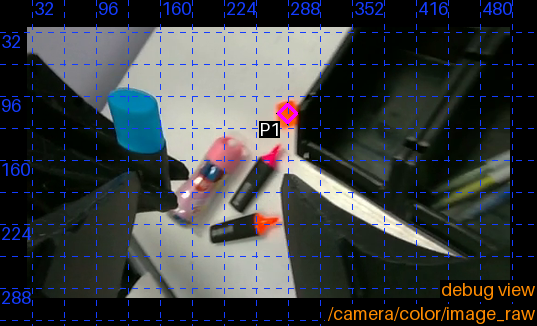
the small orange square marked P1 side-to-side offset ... right 89 mm
